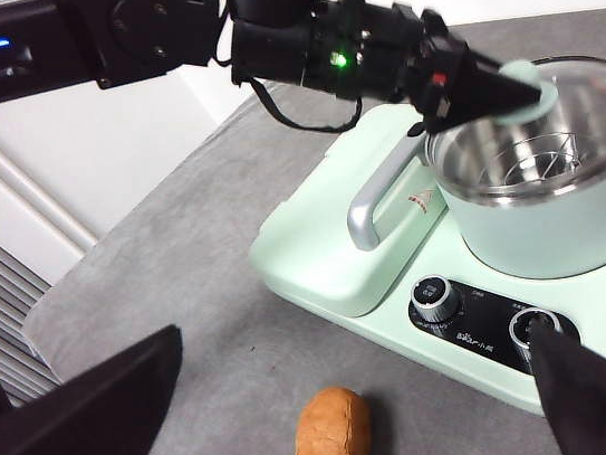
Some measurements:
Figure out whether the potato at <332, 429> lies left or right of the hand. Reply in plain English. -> For alignment with the potato at <332, 429>, the direction of travel is left.
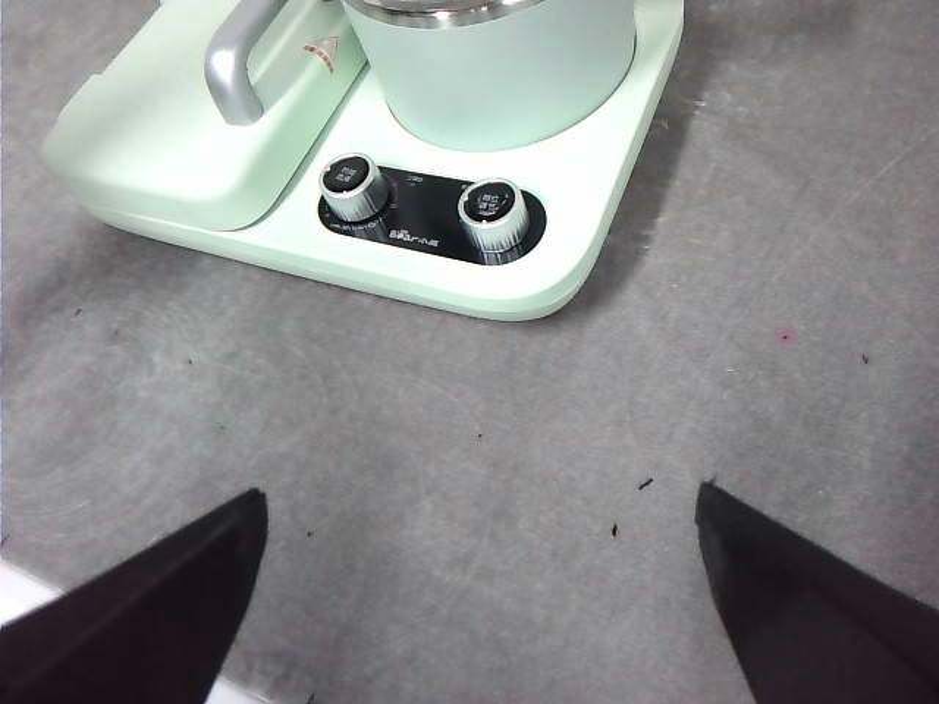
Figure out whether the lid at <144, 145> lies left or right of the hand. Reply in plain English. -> For alignment with the lid at <144, 145>, the direction of travel is left.
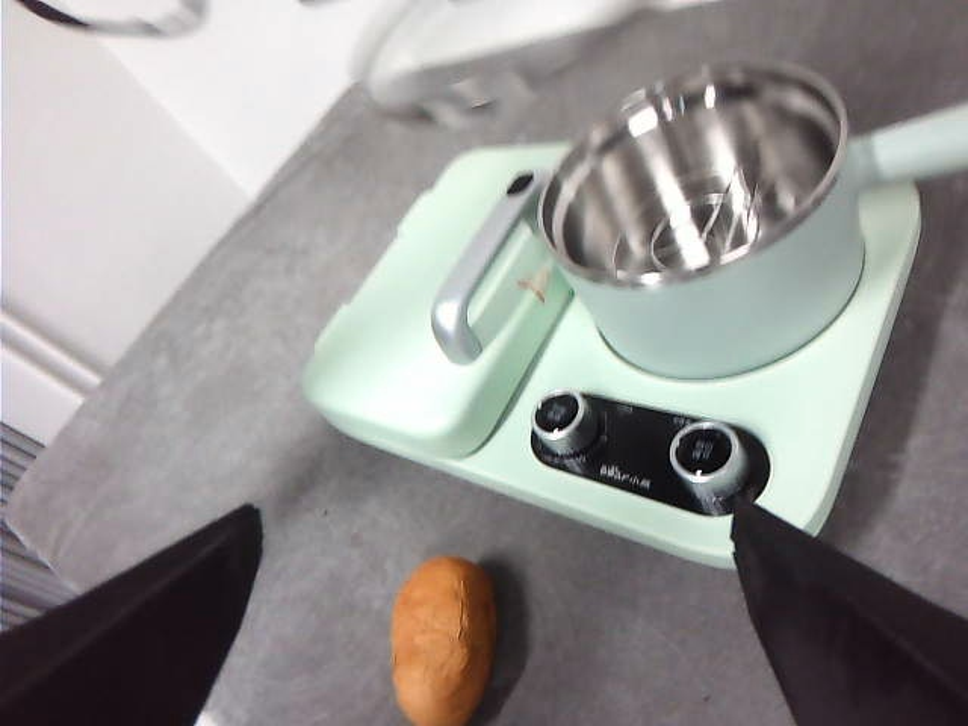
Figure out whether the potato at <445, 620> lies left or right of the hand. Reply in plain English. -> For alignment with the potato at <445, 620>, the direction of travel is left.
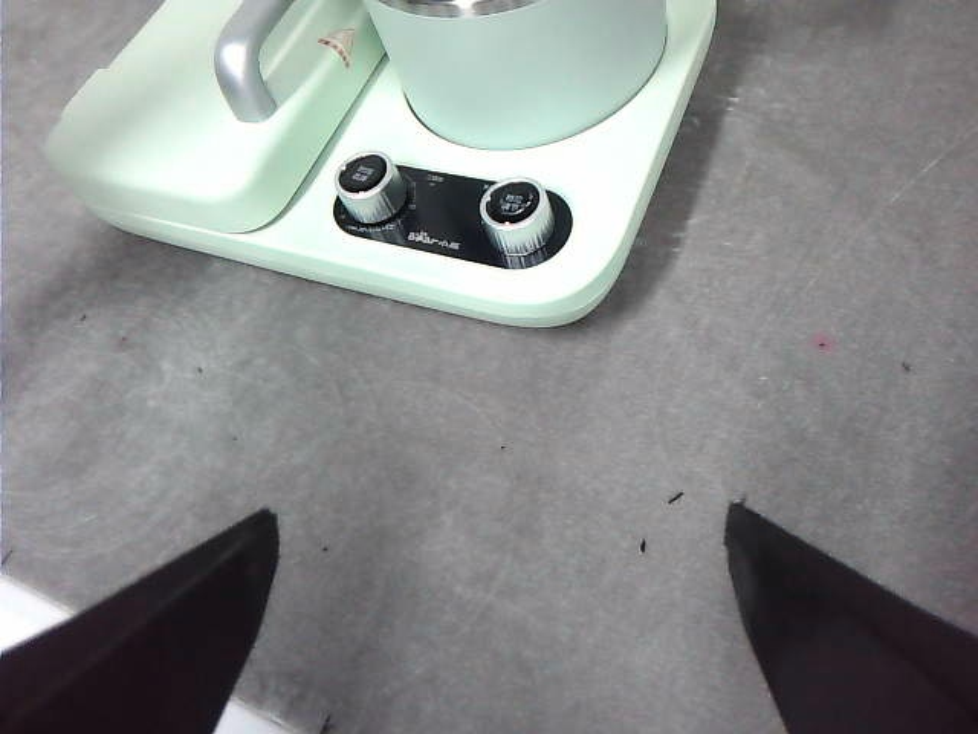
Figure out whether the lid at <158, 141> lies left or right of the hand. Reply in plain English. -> For alignment with the lid at <158, 141>, the direction of travel is left.
